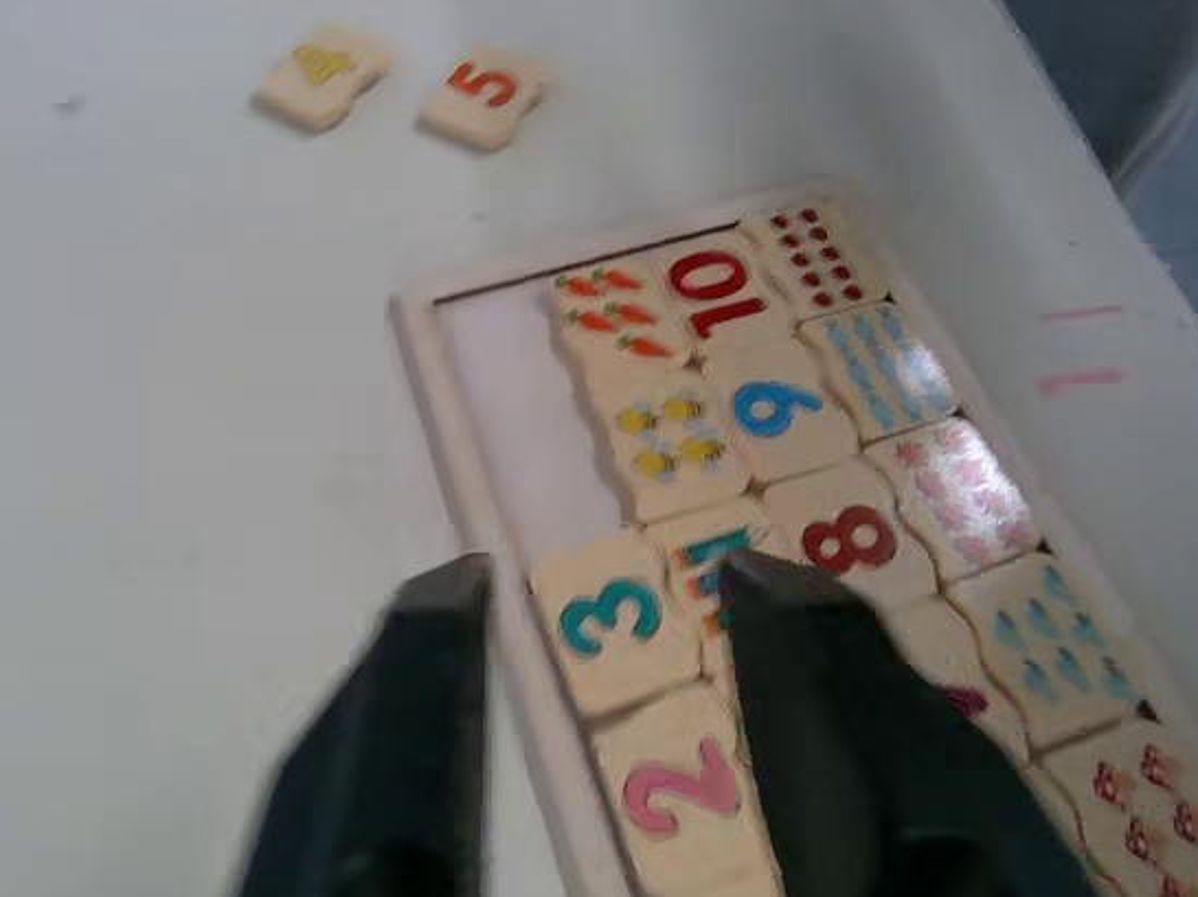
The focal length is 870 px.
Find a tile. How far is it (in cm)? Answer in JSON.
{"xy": [624, 643], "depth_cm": 18.3}
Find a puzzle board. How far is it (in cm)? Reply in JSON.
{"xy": [663, 395], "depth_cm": 21.0}
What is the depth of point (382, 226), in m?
0.24
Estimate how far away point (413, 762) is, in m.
0.07
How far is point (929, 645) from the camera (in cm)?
18.2
